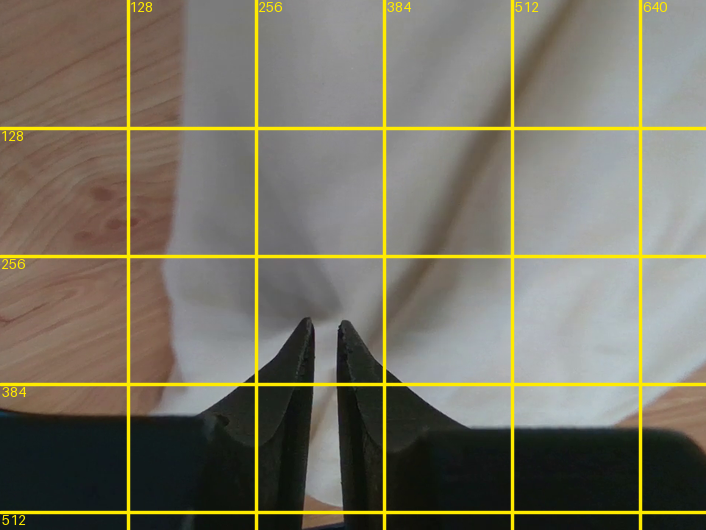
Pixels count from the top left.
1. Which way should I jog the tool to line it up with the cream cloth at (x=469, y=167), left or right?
right
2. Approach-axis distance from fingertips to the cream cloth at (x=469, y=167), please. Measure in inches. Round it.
1
